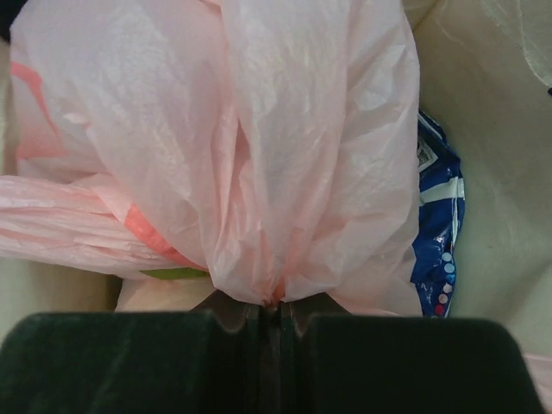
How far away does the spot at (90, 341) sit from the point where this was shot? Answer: About 3.2 cm
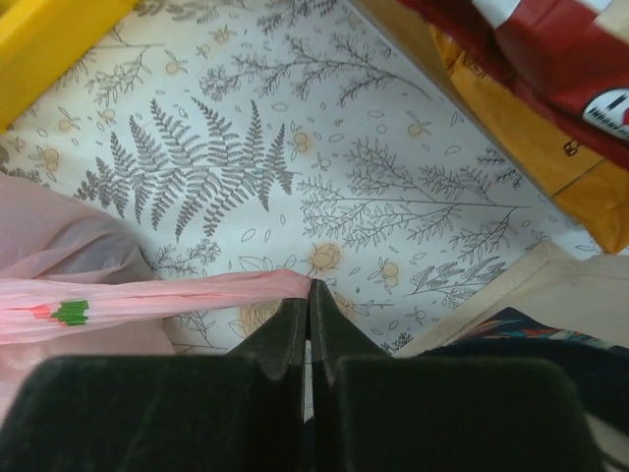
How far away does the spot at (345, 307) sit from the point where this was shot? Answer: About 26.5 cm
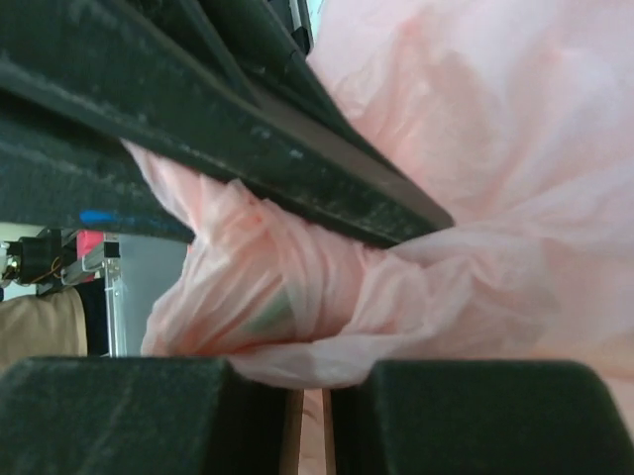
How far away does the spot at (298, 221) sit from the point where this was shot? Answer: About 7.1 cm
